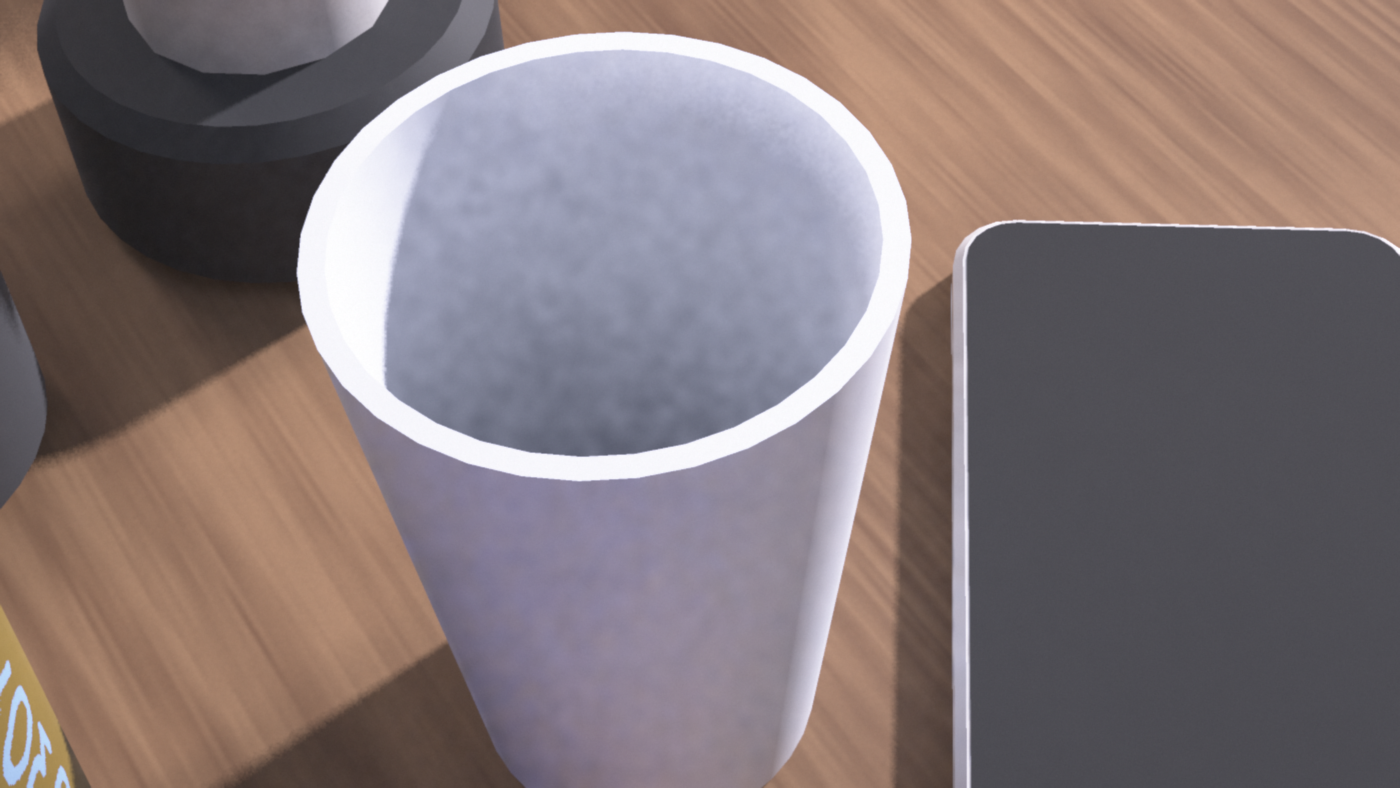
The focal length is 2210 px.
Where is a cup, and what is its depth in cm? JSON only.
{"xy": [609, 328], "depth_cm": 29.2}
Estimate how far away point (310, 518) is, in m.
0.332
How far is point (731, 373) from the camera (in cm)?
29.3
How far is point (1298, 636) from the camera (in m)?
0.303
